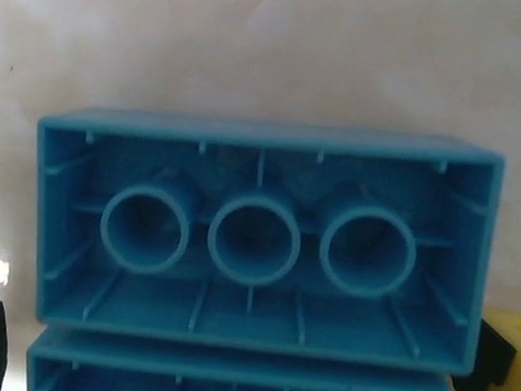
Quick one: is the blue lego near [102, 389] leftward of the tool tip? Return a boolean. true
